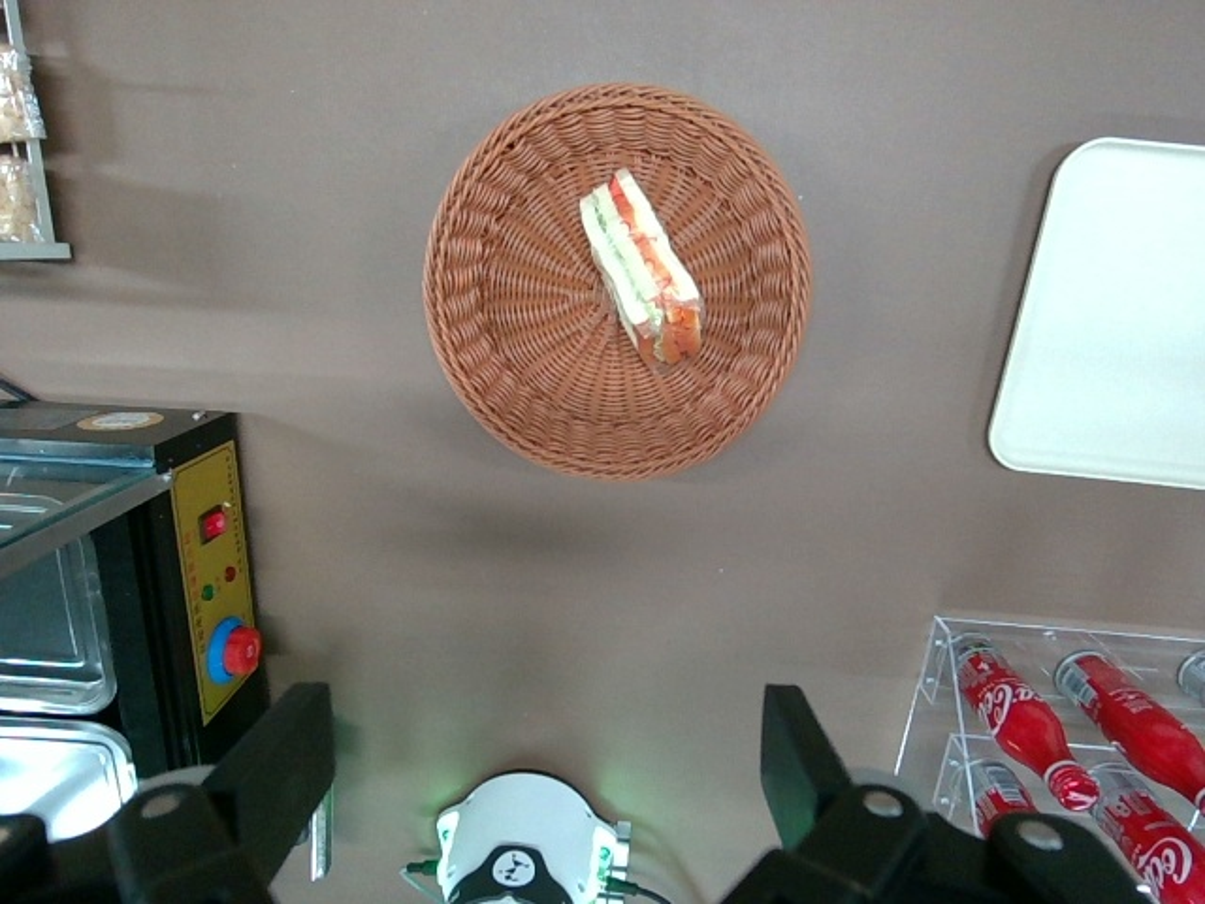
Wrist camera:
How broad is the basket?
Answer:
Best guess: 29.3 centimeters.
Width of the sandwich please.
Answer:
5.2 centimeters
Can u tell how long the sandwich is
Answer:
I'd guess 14.9 centimeters.
